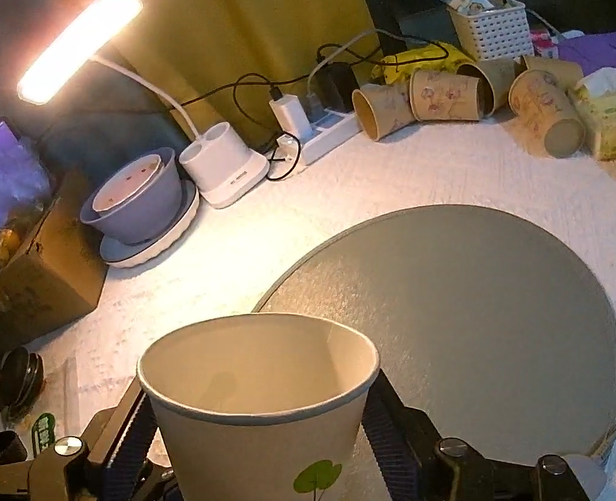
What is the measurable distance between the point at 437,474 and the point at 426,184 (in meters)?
0.340

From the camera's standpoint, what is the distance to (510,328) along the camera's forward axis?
9.05 inches

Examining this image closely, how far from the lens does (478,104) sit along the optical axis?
38.1 centimetres

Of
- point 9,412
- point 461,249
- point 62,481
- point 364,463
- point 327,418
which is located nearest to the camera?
point 62,481

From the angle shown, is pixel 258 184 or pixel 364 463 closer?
pixel 364 463

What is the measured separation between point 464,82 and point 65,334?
2.009 ft

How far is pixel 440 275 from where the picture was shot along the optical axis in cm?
28.6

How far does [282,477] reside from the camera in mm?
80

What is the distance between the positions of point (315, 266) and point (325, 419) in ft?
0.879

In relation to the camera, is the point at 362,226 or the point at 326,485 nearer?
the point at 326,485

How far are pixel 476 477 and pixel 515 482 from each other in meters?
0.014

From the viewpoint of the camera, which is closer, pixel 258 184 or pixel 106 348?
pixel 106 348

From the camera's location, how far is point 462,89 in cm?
38.1

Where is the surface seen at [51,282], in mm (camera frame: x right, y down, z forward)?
(-325, 37, 388)

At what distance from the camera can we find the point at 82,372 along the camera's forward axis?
357 mm

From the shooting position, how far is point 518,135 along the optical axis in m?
0.369

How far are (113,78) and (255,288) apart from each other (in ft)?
1.148

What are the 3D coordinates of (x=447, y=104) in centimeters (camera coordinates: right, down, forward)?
(17.1, -17.5, 39.9)

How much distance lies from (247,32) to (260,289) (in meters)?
0.347

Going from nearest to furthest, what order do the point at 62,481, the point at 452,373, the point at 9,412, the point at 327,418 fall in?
the point at 62,481, the point at 327,418, the point at 452,373, the point at 9,412

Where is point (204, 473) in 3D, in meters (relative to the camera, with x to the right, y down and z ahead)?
(-0.026, 0.058, 0.081)

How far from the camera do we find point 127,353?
357 millimetres

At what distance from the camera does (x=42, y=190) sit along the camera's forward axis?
17.18 inches
